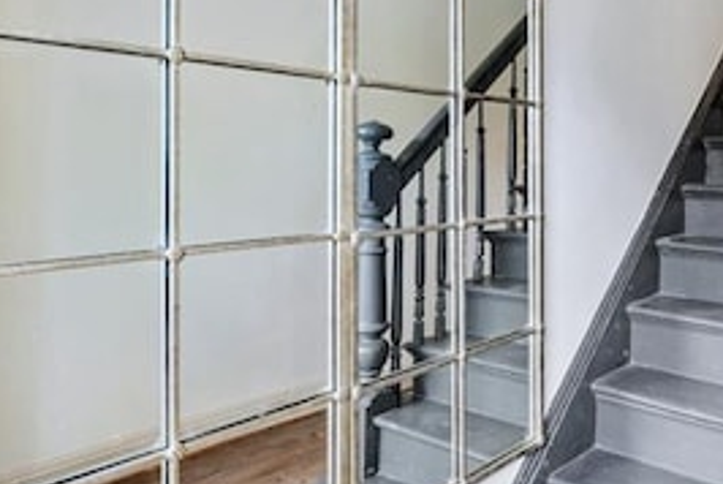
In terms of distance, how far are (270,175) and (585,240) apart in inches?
37.6

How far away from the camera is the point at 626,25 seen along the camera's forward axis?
1940 mm

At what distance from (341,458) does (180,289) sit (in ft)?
1.43

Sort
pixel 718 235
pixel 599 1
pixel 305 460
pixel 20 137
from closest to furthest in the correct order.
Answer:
1. pixel 20 137
2. pixel 305 460
3. pixel 599 1
4. pixel 718 235

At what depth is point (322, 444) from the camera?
141cm

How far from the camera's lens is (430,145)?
1550 mm

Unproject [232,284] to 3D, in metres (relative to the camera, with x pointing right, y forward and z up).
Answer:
(-0.20, 1.35, -0.06)

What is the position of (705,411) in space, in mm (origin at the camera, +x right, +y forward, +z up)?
(885, 1691, -444)

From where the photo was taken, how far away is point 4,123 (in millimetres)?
1176

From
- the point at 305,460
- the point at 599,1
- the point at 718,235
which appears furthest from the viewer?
the point at 718,235

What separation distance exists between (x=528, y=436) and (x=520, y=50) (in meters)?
0.97

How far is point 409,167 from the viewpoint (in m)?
1.52

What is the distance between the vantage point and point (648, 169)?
2.11 metres

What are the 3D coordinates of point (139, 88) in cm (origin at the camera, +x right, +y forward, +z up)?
(-33, 122, 25)

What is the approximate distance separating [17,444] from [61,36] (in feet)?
1.92

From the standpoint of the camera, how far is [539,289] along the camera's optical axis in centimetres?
175

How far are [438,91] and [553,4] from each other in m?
0.44

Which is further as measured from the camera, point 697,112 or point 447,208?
point 697,112

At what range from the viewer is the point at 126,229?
123cm

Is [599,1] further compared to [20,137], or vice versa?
[599,1]

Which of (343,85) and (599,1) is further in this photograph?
(599,1)

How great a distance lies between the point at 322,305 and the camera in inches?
55.2

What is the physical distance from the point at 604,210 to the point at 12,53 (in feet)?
4.74
